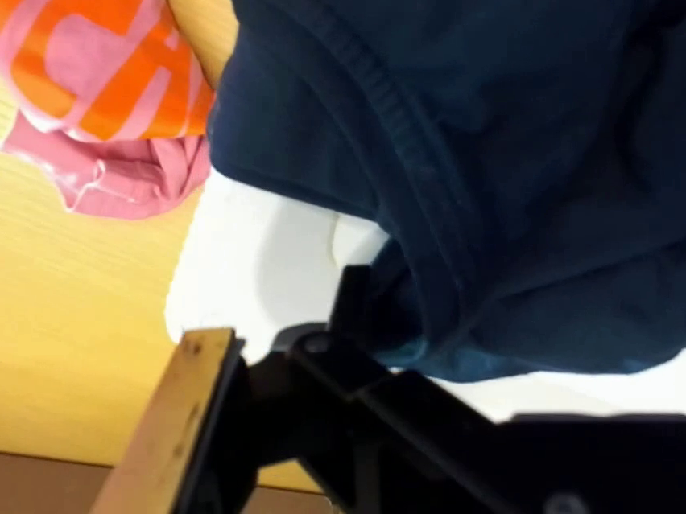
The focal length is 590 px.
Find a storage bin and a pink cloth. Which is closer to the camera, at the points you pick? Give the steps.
Storage bin: at (252, 257), depth ≈ 20.2 cm
Pink cloth: at (76, 88), depth ≈ 25.7 cm
Compare the depths: 20.2 < 25.7
Closer: storage bin
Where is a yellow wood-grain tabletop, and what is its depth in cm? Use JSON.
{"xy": [26, 320], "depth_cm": 38.8}
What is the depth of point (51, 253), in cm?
36.8
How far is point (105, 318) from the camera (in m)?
0.39
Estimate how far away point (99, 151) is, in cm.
31.4
